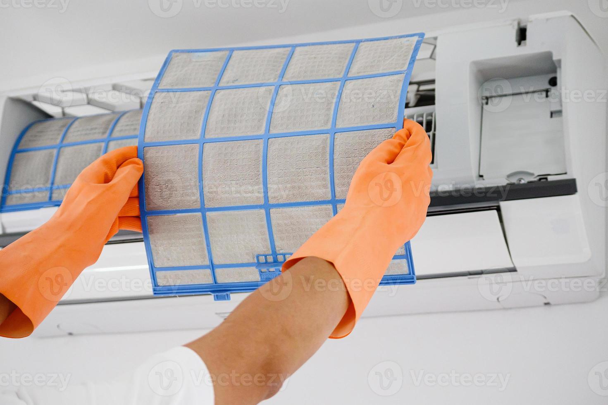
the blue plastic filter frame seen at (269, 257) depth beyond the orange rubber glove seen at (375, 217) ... 0.208 m.
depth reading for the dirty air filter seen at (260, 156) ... 0.936 m.
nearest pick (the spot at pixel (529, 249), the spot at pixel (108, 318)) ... The spot at pixel (529, 249).
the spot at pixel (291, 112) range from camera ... 0.946 m.
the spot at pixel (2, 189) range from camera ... 1.240 m.
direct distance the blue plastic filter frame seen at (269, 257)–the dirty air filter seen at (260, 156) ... 0.117 m.
